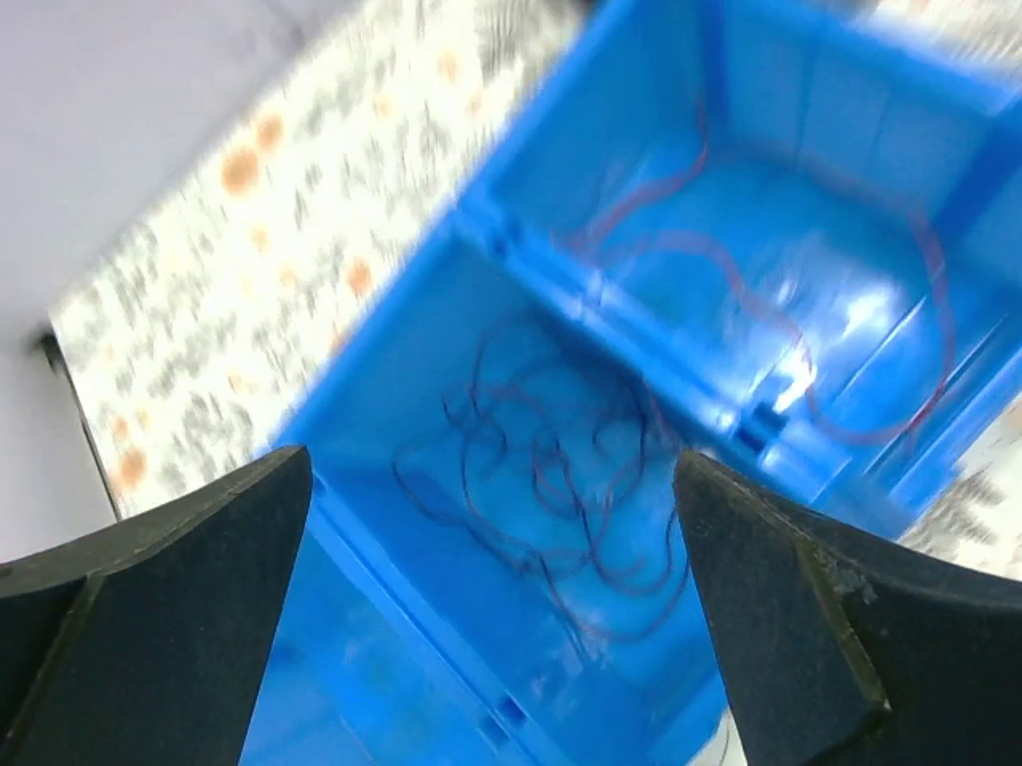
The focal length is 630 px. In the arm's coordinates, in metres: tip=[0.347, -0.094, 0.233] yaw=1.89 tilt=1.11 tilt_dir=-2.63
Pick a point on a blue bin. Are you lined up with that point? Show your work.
Blue bin: pixel (435, 645)
Going straight down, the gripper lands at: (636, 491)
Error right in the picture ≈ -0.069 m
Error up in the picture ≈ -0.067 m
Picture right, in the arm's axes = (cos(yaw), sin(yaw)) = (cos(1.89), sin(1.89)) = (-0.314, 0.949)
Picture up, in the arm's axes = (-sin(yaw), cos(yaw)) = (-0.949, -0.314)
Move = error right · picture right + error up · picture up = -0.069 · (-0.314, 0.949) + (-0.067) · (-0.949, -0.314) = (0.085, -0.044) m
Goal = tip + move = (0.347, -0.094) + (0.085, -0.044) = (0.432, -0.138) m
Length of the move = √(0.085² + (-0.044)²) = 0.096 m
Lined up (within 0.02 m)? 0.096 ≥ 0.02, so no
